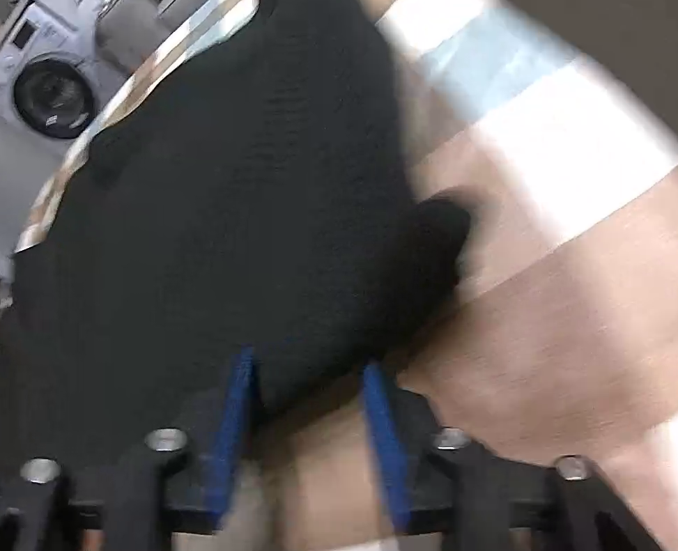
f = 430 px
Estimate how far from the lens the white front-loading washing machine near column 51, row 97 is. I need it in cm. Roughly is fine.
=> Roughly 173 cm
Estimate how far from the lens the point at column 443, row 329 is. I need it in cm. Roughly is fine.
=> Roughly 15 cm
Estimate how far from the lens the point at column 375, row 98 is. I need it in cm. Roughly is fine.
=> Roughly 19 cm
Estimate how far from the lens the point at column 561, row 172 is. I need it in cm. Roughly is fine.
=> Roughly 14 cm
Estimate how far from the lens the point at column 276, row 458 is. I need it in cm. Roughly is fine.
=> Roughly 17 cm
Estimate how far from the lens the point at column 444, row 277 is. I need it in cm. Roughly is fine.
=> Roughly 14 cm
